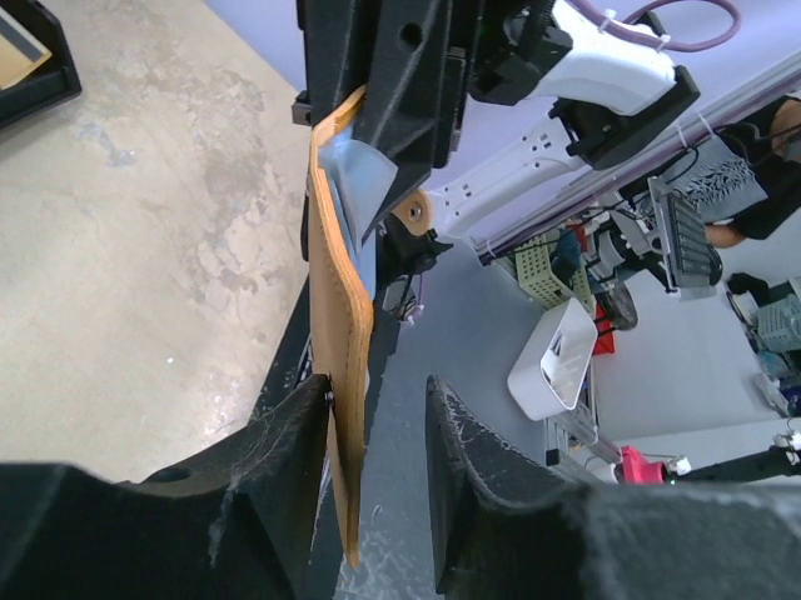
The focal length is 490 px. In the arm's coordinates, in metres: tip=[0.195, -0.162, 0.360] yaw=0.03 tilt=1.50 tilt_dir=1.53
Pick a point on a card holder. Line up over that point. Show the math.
Card holder: at (336, 313)
Going straight down, the gripper lands at: (70, 547)
Gap right in the picture ≈ -0.026 m (measured in the arm's xy plane; from this camera angle, the point appears right of the landing spot)
Gap up in the picture ≈ 0.009 m
Picture right, in the arm's axes = (cos(yaw), sin(yaw)) = (cos(0.03), sin(0.03)) = (1.000, 0.030)
Picture up, in the arm's axes = (-sin(yaw), cos(yaw)) = (-0.030, 1.000)
Move = gap right × picture right + gap up × picture up = -0.026 × (1.000, 0.030) + 0.009 × (-0.030, 1.000) = (-0.026, 0.008) m
Goal = tip + move = (0.195, -0.162) + (-0.026, 0.008) = (0.169, -0.154) m
Distance to move = √((-0.026)² + 0.008²) = 0.027 m
Lined up before the move (within 0.02 m)? 0.027 ≥ 0.02, so no
